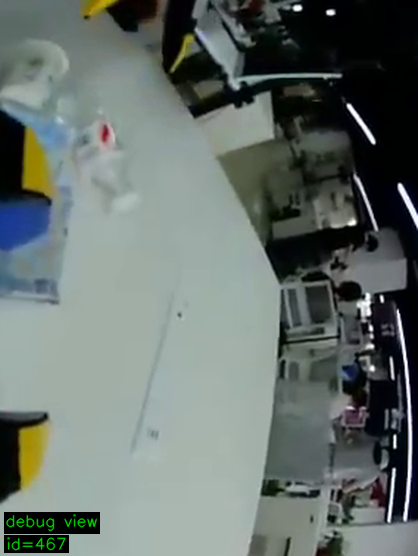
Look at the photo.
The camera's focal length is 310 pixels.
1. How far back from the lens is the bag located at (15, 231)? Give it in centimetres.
approximately 25 cm
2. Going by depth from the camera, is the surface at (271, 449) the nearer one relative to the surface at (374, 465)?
yes
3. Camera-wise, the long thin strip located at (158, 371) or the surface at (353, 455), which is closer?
the long thin strip located at (158, 371)
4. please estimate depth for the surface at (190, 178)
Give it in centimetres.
approximately 65 cm
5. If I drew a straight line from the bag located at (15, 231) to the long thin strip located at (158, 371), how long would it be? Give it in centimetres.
approximately 28 cm
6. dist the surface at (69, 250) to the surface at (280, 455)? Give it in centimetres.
approximately 113 cm
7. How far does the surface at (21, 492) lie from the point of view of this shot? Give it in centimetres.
approximately 20 cm
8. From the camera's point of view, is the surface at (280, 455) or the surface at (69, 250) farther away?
the surface at (280, 455)
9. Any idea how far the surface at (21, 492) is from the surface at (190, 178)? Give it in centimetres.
approximately 63 cm
